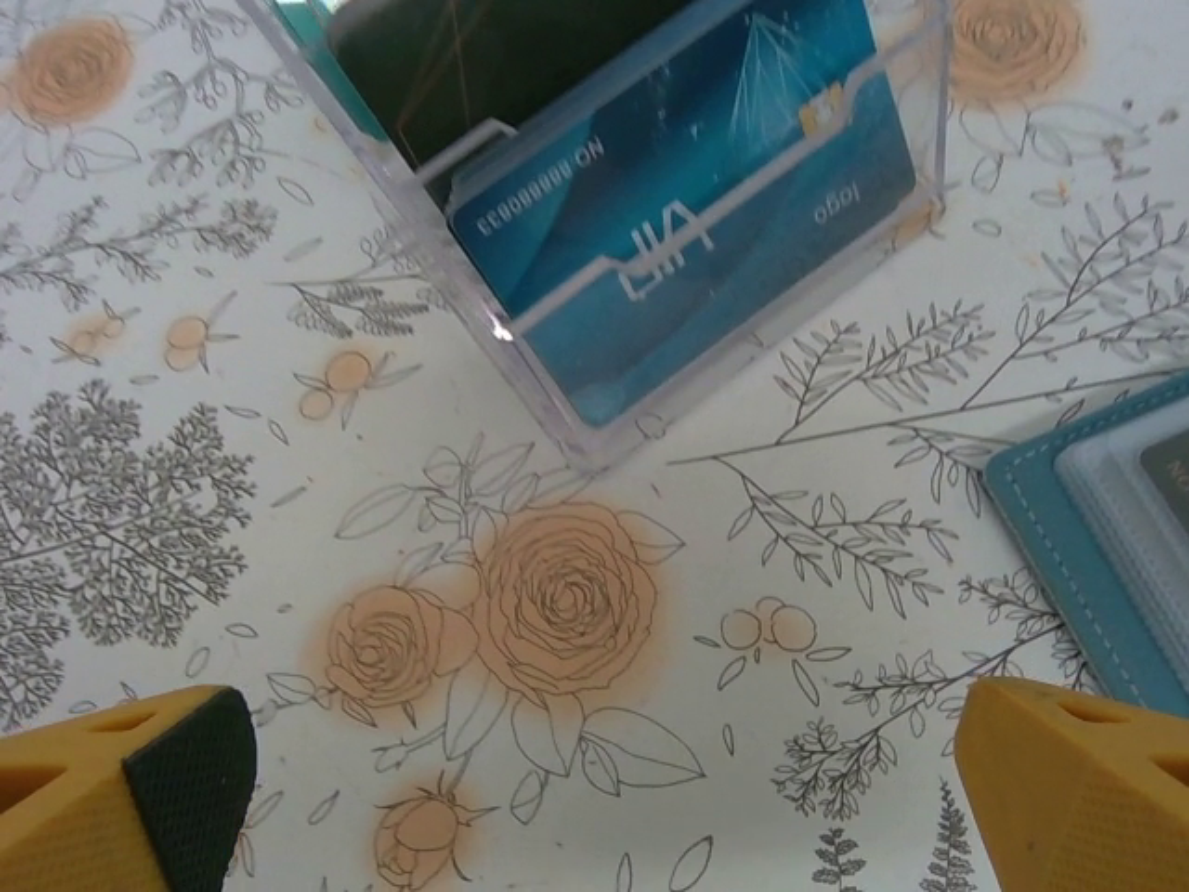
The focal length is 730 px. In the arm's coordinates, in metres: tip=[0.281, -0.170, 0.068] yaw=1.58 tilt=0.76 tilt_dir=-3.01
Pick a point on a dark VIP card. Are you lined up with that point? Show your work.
Dark VIP card: at (1165, 459)
Spot straight below the gripper: (637, 703)
Offset right in the image ≈ 0.110 m
Offset up in the image ≈ 0.046 m
Image right, in the arm's axes = (cos(yaw), sin(yaw)) = (cos(1.58), sin(1.58)) = (-0.009, 1.000)
Image up, in the arm's axes = (-sin(yaw), cos(yaw)) = (-1.000, -0.009)
Move = offset right * image right + offset up * image up = 0.110 * (-0.009, 1.000) + 0.046 * (-1.000, -0.009) = (-0.047, 0.110) m
Target = tip + move = (0.281, -0.170) + (-0.047, 0.110) = (0.234, -0.060) m
Distance to move = sqrt((-0.047)^2 + 0.110^2) = 0.120 m
Lined up (within 0.02 m)? 0.120 >= 0.02, so no
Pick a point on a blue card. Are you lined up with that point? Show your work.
Blue card: at (628, 231)
Spot straight below the gripper: (637, 703)
Offset right in the image ≈ 0.004 m
Offset up in the image ≈ 0.087 m
Image right, in the arm's axes = (cos(yaw), sin(yaw)) = (cos(1.58), sin(1.58)) = (-0.009, 1.000)
Image up, in the arm's axes = (-sin(yaw), cos(yaw)) = (-1.000, -0.009)
Move = offset right * image right + offset up * image up = 0.004 * (-0.009, 1.000) + 0.087 * (-1.000, -0.009) = (-0.087, 0.003) m
Target = tip + move = (0.281, -0.170) + (-0.087, 0.003) = (0.194, -0.167) m
Distance to move = sqrt((-0.087)^2 + 0.003^2) = 0.087 m
Lined up (within 0.02 m)? 0.087 >= 0.02, so no
